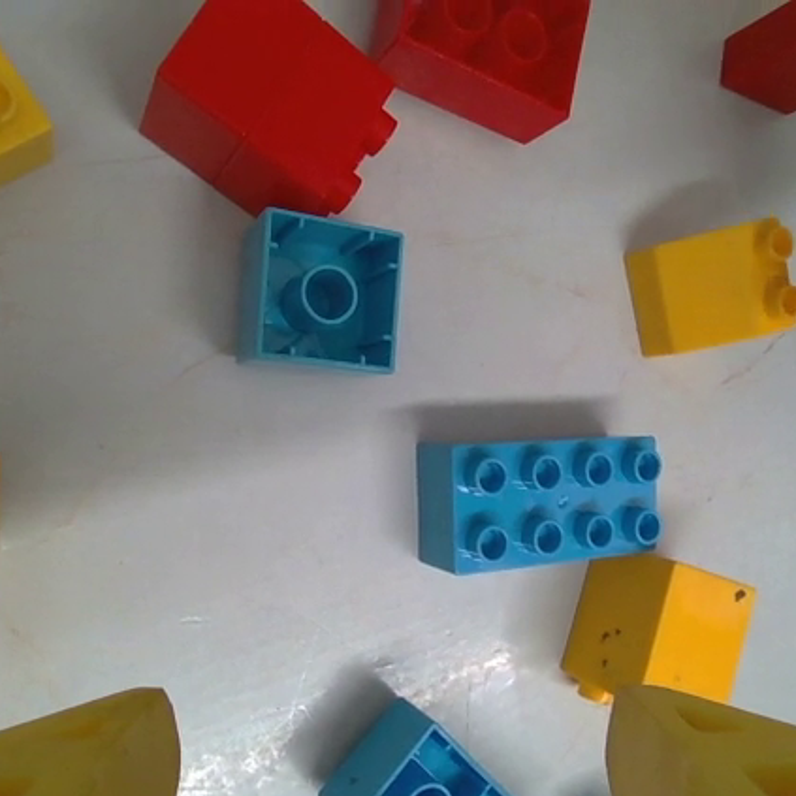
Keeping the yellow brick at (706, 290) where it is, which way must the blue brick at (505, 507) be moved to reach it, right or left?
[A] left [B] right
[B] right
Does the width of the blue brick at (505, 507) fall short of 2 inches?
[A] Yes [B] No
[A] Yes
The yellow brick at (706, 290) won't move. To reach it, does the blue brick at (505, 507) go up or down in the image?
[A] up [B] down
[A] up
